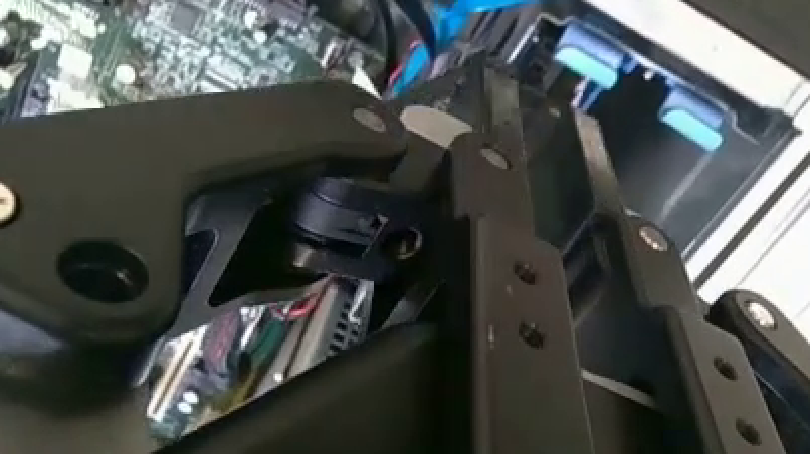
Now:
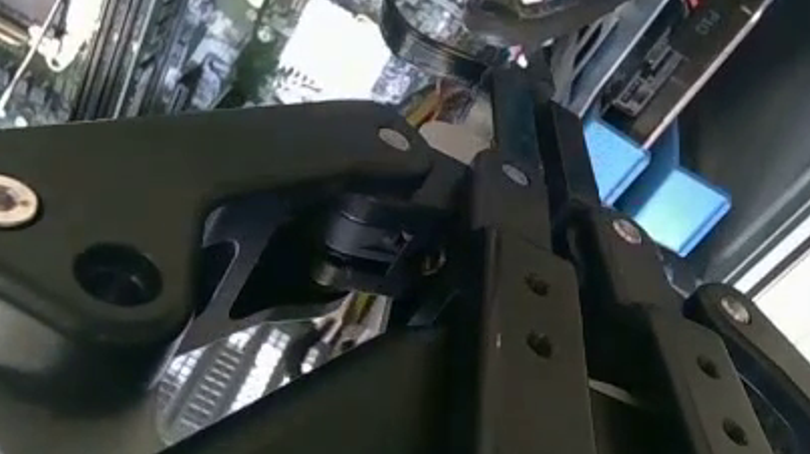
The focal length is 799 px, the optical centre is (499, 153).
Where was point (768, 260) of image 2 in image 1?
hidden
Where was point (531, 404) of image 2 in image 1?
on the gripper
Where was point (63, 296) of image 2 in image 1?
on the gripper
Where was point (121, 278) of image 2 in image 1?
on the gripper
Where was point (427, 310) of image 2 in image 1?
on the gripper
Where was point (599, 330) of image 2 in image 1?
on the gripper
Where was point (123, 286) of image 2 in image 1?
on the gripper
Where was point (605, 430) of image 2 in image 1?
on the gripper
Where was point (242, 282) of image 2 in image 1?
on the gripper
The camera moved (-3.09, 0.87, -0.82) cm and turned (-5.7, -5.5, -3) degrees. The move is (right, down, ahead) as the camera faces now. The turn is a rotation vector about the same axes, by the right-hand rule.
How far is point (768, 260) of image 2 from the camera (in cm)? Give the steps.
In image 1: hidden, so can't triangulate
Depth by eye ≈ 23.9 cm
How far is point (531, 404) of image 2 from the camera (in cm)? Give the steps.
In image 1: it moves with the camera, so can't triangulate
Depth by eye ≈ 7.5 cm
